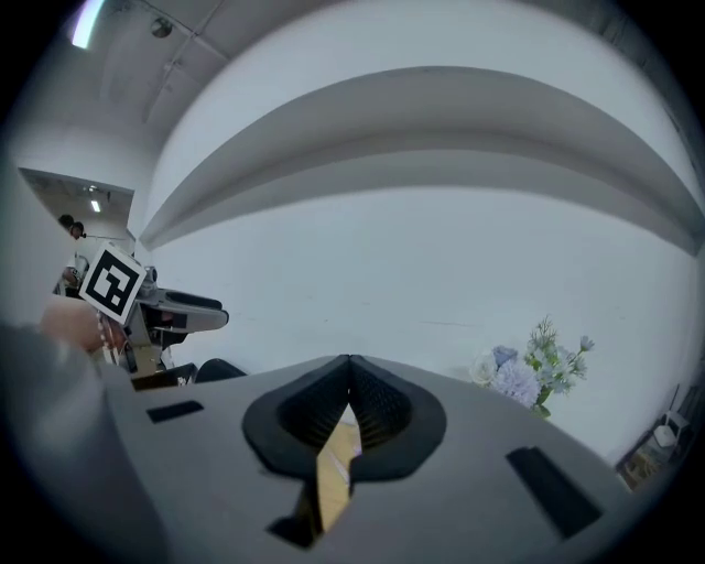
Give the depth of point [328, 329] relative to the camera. Approximately 0.383 m
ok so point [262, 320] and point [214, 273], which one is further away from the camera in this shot Point [214, 273]
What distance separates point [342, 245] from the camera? Approximately 0.372 m
